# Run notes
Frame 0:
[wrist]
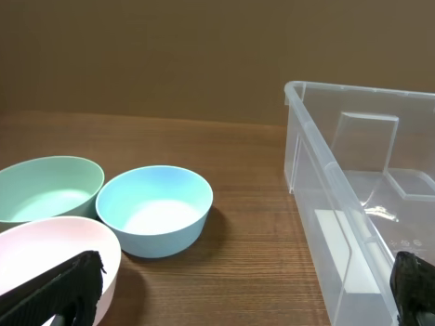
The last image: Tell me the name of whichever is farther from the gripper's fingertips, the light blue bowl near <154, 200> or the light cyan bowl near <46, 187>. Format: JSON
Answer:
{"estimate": "light cyan bowl"}
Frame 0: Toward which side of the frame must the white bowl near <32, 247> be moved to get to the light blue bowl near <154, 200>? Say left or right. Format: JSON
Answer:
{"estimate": "right"}
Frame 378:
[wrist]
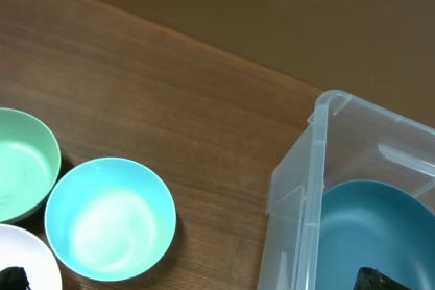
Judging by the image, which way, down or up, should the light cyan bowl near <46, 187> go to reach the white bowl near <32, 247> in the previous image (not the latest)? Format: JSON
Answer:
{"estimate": "down"}
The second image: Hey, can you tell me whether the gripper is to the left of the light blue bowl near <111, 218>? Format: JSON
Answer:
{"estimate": false}
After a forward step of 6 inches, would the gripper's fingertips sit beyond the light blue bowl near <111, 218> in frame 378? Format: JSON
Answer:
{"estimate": false}
